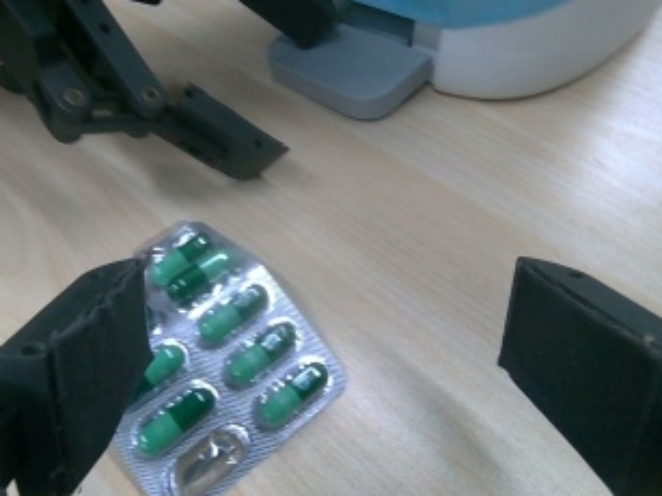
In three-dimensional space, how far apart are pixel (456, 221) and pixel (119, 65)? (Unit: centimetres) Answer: 11.8
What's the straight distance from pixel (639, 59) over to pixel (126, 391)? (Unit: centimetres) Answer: 24.8
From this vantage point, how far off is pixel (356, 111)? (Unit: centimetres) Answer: 19.2
